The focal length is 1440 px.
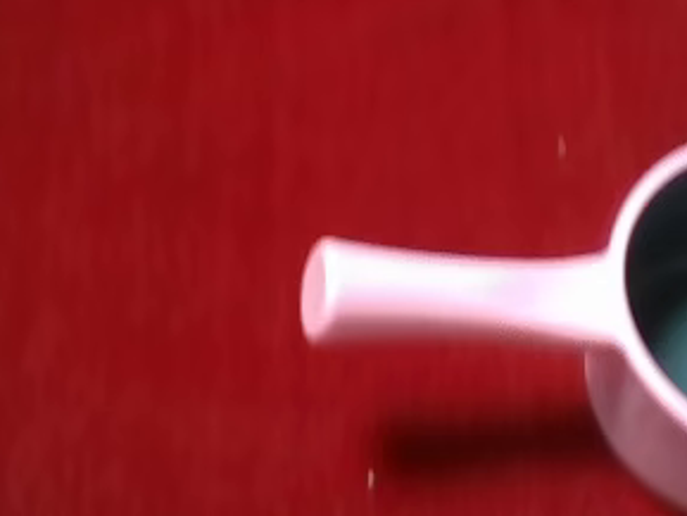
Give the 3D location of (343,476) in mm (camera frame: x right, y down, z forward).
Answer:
(0, 56, 374)

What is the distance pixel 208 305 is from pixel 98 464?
0.05 meters

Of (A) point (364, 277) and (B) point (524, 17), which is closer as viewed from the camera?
(A) point (364, 277)

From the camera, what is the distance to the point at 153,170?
0.41m

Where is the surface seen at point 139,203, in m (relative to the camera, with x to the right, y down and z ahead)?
(-0.057, -0.015, 0.407)

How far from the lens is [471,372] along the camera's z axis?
0.39m

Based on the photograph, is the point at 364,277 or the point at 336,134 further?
the point at 336,134

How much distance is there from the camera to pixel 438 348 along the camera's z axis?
0.39 m

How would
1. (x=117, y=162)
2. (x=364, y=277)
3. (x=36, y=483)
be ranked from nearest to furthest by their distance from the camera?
1. (x=364, y=277)
2. (x=36, y=483)
3. (x=117, y=162)

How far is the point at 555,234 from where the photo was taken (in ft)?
1.34

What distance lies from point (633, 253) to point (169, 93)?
0.14 metres

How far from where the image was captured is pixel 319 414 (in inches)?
14.99

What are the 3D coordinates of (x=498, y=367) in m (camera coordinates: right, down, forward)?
(0.042, 0.030, 0.389)

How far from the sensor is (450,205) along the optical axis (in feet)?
1.35

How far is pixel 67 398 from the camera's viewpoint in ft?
1.25

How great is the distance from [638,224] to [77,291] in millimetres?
151

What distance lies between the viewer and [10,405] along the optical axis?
379mm

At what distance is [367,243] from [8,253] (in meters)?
0.10

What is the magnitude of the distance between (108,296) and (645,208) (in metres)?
0.14

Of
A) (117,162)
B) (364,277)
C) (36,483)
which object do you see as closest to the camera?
(364,277)

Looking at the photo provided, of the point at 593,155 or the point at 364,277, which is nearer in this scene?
the point at 364,277

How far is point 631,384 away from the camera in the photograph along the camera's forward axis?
1.111ft

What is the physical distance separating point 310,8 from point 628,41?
0.325 ft
